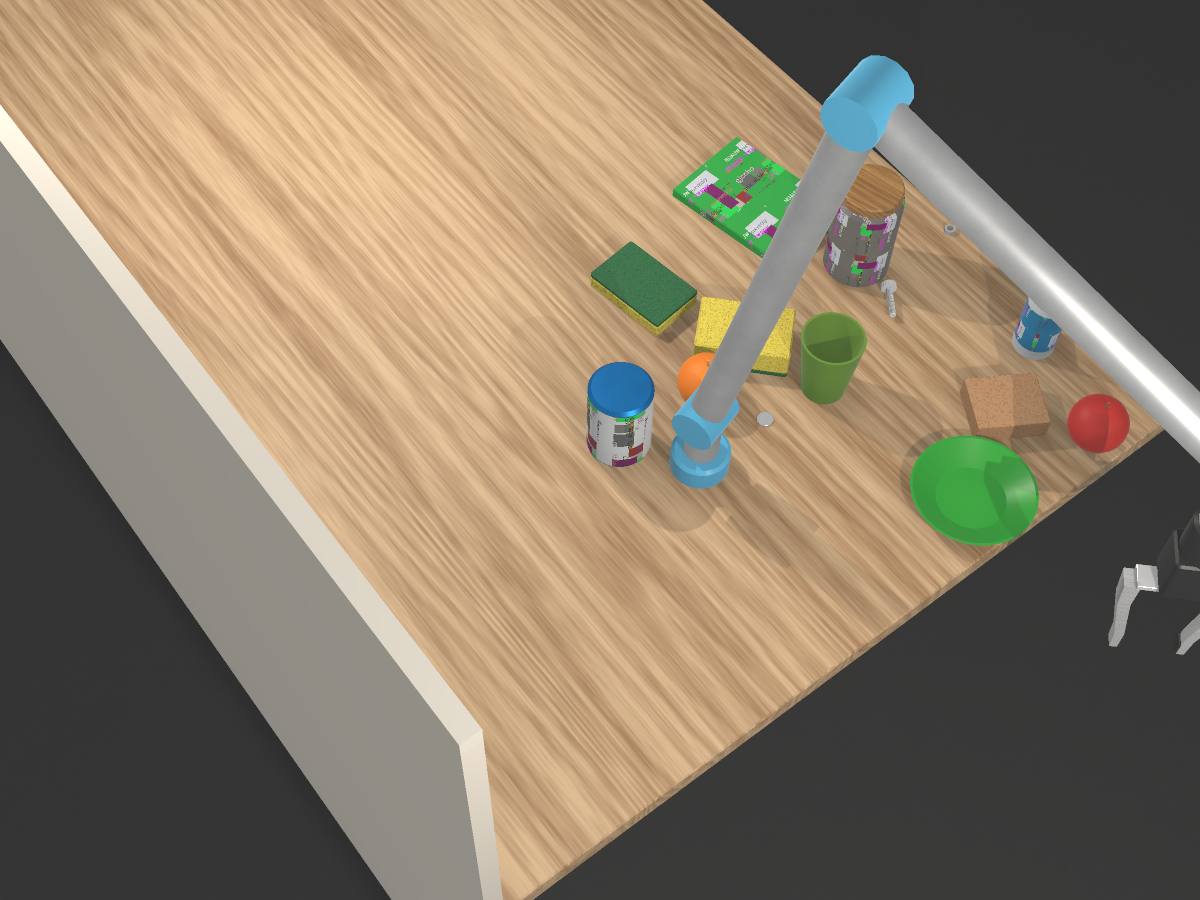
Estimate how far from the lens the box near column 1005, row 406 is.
around 6.0ft
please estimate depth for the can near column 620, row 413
around 5.7ft
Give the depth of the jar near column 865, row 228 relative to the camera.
around 6.1ft
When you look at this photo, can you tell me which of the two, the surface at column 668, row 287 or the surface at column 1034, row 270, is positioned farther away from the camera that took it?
the surface at column 668, row 287
